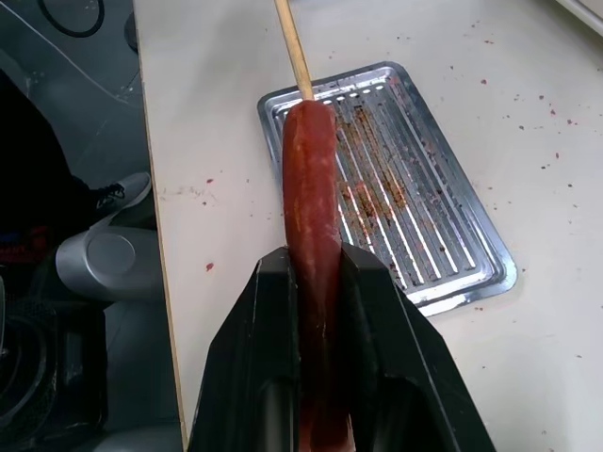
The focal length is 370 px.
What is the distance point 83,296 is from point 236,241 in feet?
0.832

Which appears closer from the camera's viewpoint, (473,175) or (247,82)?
(473,175)

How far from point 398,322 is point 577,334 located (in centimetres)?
23.0

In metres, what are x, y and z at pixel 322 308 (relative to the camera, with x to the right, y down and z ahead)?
(0.006, 0.018, 0.080)

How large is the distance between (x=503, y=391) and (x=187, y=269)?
0.741ft

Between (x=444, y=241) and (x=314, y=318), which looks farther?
(x=444, y=241)

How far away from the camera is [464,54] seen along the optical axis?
336 millimetres

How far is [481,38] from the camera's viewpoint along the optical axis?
0.342 meters

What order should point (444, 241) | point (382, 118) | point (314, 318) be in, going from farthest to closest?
point (382, 118) > point (444, 241) > point (314, 318)

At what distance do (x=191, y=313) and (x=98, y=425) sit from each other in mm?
207

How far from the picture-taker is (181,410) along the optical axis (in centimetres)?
24.3

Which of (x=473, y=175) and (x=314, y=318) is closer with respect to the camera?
(x=314, y=318)

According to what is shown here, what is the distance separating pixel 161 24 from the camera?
0.417 metres

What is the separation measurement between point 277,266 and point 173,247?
229mm

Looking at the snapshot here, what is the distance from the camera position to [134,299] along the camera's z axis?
1.514 feet

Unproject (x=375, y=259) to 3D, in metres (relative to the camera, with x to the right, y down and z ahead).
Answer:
(0.019, 0.008, 0.086)

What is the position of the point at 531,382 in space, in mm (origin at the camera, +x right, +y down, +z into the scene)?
(142, 94, 221)

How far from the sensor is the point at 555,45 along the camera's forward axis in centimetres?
32.6

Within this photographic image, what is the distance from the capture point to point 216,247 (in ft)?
0.943

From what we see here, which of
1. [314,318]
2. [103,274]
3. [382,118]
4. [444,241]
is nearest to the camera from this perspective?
[314,318]

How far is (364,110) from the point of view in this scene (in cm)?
31.8

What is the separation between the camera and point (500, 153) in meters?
0.287

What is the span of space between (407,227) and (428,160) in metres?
0.060
